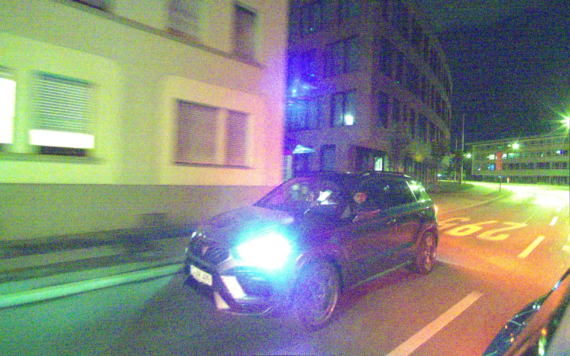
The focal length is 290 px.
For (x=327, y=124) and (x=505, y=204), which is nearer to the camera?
(x=505, y=204)

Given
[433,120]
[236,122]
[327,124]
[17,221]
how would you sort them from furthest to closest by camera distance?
1. [433,120]
2. [327,124]
3. [236,122]
4. [17,221]

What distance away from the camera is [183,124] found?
7.94m

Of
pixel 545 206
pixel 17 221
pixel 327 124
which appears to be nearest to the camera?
pixel 17 221

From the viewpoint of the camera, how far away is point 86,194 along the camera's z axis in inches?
248

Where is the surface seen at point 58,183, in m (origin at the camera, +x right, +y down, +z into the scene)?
(-4.56, 0.17, 6.04)

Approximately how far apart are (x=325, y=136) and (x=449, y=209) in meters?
13.8

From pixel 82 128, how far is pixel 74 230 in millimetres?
2126

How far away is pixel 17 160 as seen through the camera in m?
5.66

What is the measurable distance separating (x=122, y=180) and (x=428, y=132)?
33491mm

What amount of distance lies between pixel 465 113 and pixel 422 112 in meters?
15.4

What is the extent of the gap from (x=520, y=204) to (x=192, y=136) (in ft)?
57.1

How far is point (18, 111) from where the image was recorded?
18.5 ft

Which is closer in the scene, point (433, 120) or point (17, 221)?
point (17, 221)

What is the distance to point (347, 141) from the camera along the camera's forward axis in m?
23.6

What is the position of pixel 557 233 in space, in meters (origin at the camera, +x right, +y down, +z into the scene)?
(7.49, 1.52, 8.00)

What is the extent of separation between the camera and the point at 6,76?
5.68m

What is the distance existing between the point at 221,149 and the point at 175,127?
140cm

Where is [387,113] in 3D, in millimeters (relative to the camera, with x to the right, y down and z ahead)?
(8894, -4906, 24630)

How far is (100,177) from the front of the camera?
655cm

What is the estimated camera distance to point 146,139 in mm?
7136

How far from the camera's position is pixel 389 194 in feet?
13.7

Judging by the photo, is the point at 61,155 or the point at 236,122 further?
the point at 236,122
